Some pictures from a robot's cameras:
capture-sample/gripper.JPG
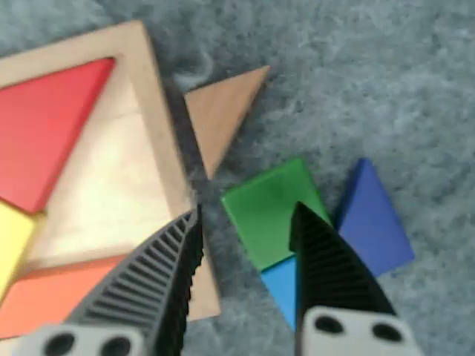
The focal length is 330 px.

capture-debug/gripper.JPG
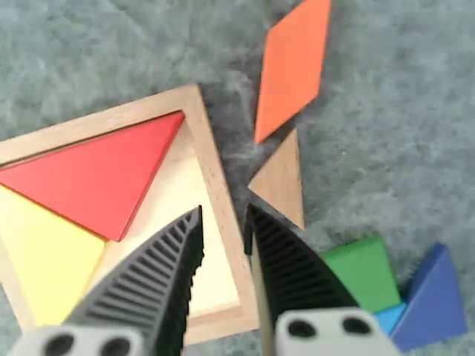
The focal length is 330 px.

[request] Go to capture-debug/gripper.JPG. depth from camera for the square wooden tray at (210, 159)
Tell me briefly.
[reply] Depth: 154 mm.
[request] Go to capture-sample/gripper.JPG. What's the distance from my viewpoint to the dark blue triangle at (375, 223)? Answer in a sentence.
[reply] I'd say 136 mm.
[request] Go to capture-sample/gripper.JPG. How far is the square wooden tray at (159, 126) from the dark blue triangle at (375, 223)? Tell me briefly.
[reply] About 94 mm.
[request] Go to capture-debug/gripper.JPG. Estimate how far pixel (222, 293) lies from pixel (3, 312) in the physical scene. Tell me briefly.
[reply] About 117 mm apart.
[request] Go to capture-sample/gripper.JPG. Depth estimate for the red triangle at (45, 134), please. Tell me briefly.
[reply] 130 mm.
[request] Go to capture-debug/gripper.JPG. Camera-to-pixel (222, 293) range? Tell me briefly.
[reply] Roughly 173 mm from the viewpoint.
